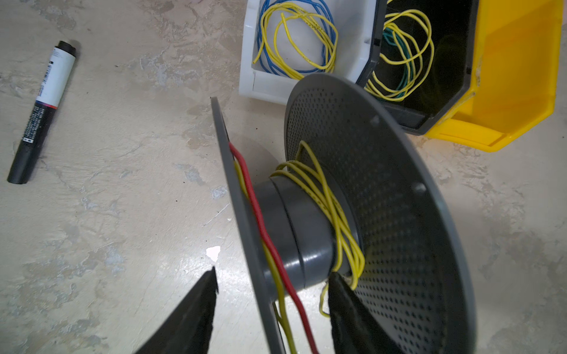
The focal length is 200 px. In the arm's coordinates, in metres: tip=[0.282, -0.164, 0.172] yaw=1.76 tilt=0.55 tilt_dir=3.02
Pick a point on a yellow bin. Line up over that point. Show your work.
Yellow bin: at (505, 77)
Where the gripper would land: (246, 221)
Offset right in the image ≈ 0.353 m
Offset up in the image ≈ 0.180 m
Image right, in the arm's axes = (cos(yaw), sin(yaw)) = (cos(1.76), sin(1.76)) = (-0.188, 0.982)
Image up, in the arm's axes = (-sin(yaw), cos(yaw)) = (-0.982, -0.188)
Move = offset right × image right + offset up × image up = 0.353 × (-0.188, 0.982) + 0.180 × (-0.982, -0.188) = (-0.243, 0.313) m
New position = tip + move = (0.282, -0.164) + (-0.243, 0.313) = (0.039, 0.149) m
Length of the move = √((-0.243)² + 0.313²) = 0.396 m
Already lined up (within 0.02 m)? 0.396 ≥ 0.02, so no
